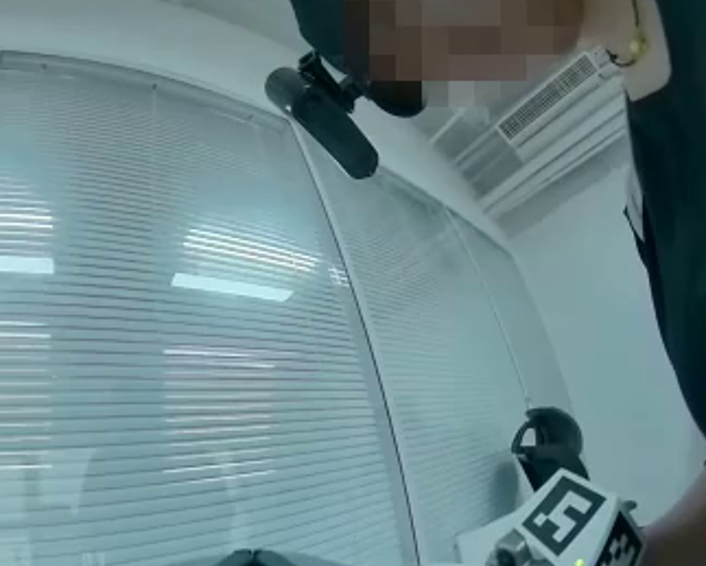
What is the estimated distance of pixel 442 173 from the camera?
246.2cm

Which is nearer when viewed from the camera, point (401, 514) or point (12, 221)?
point (12, 221)

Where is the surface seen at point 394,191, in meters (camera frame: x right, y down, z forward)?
(0.196, -0.423, 1.627)

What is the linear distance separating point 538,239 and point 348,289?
7.620ft

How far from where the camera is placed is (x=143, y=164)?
28.50 inches

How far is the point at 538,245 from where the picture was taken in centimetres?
268.4

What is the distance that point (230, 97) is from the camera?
1129 millimetres

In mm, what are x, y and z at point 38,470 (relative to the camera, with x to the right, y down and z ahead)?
(-429, 240, 265)

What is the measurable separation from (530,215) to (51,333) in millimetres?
3160

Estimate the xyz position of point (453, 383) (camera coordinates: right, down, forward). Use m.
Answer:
(0.345, 0.317, 1.097)

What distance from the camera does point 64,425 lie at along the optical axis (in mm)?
327

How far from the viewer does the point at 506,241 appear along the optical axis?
2797 millimetres

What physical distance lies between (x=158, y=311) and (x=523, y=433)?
113.0cm

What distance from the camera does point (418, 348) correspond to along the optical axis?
104.9cm

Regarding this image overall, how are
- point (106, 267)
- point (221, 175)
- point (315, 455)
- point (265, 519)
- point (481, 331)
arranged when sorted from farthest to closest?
point (481, 331) > point (221, 175) > point (315, 455) > point (106, 267) > point (265, 519)

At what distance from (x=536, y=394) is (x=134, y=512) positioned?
6.210 ft

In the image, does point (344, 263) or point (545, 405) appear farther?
point (545, 405)

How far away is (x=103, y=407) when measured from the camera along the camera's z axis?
0.38m

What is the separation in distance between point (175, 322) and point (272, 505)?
0.39 meters

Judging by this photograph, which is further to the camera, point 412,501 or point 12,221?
point 412,501

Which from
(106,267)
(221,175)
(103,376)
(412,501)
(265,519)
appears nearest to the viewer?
(103,376)

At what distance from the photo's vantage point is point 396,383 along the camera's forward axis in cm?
88.5

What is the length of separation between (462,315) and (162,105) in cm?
131.4
